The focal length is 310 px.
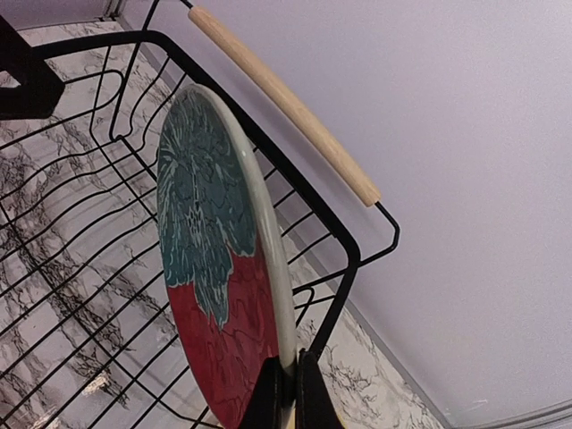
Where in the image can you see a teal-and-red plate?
(207, 268)

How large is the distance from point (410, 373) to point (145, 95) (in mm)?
656

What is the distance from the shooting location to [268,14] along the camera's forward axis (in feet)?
1.227

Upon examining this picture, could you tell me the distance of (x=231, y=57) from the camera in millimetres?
255

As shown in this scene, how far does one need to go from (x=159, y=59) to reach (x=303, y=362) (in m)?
0.562

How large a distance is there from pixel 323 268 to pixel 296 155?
17.9 cm

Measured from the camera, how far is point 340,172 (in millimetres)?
269

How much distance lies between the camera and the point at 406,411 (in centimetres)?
42.1

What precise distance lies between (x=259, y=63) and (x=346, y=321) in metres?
0.377

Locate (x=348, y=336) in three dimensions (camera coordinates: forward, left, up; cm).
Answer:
(43.4, -10.4, -18.8)

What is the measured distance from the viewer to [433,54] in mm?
297

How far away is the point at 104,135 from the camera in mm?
347

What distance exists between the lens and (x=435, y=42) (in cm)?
28.9

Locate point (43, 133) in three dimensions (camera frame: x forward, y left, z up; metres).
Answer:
(0.290, 0.286, 0.095)

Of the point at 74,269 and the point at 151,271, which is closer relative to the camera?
the point at 74,269

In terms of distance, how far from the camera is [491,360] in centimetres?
39.4

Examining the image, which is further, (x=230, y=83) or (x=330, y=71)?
(x=230, y=83)

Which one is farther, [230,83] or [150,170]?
[230,83]
